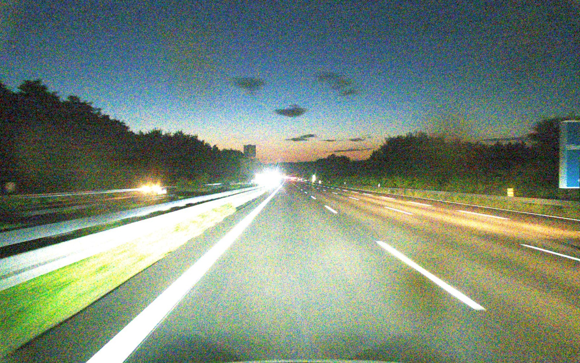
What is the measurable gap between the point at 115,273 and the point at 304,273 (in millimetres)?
3004

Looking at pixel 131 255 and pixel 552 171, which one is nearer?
pixel 131 255

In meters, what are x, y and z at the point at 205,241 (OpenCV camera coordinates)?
(-2.19, 1.49, 12.01)

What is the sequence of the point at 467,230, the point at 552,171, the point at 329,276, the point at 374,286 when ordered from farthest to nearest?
the point at 552,171 > the point at 467,230 > the point at 329,276 > the point at 374,286

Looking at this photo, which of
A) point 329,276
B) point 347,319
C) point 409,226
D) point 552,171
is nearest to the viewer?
point 347,319

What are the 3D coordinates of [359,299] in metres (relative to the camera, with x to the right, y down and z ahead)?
(0.85, 1.52, 6.43)

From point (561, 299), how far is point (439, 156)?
59807mm

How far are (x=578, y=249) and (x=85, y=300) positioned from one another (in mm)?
10966

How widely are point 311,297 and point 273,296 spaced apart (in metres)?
0.51

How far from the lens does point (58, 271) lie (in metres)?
6.65

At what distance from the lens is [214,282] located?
7355 mm

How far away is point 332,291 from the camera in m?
6.89

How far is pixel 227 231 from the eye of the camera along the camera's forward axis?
1443cm

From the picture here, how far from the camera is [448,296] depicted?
22.1ft

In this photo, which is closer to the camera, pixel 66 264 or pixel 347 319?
pixel 347 319

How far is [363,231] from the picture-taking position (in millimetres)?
15102

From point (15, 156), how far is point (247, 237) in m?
45.8

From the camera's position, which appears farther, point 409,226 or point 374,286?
point 409,226

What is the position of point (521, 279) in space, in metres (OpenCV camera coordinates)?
(3.66, 1.56, 7.87)

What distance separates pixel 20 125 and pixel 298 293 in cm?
5378

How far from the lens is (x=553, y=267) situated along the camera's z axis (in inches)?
352

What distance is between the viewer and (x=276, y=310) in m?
5.83

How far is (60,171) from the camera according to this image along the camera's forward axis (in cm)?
5591
